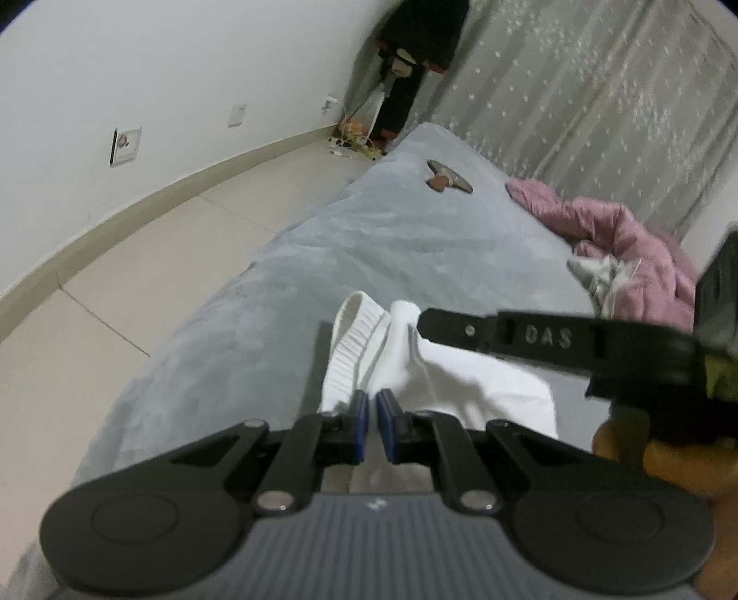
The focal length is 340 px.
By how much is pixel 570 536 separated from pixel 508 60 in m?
2.438

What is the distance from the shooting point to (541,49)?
153.2cm

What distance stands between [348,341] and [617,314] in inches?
23.30

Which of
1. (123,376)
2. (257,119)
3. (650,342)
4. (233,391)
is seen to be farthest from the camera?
(257,119)

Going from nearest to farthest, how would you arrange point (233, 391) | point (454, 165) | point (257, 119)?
1. point (233, 391)
2. point (454, 165)
3. point (257, 119)

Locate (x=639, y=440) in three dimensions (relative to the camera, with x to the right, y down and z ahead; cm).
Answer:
(11.2, 5.3, 11.1)

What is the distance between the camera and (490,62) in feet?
5.472

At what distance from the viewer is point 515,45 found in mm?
1556

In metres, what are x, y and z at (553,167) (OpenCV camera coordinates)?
(1.174, -1.016, 1.968)

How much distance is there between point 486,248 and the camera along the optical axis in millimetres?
516

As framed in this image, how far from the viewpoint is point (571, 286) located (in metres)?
0.639

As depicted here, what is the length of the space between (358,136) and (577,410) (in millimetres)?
2134

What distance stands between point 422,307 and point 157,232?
0.897m

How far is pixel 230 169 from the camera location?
1.154 metres

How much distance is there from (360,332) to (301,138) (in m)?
1.799

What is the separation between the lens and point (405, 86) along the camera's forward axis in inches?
72.10

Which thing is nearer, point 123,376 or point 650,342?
point 650,342

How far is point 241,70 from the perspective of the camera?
84.0cm

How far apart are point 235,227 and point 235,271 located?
211 mm

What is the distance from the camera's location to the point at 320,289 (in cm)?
25.0

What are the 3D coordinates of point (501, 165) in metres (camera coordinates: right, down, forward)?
(0.825, -1.031, 2.084)

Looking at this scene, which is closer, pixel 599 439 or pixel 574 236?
pixel 599 439
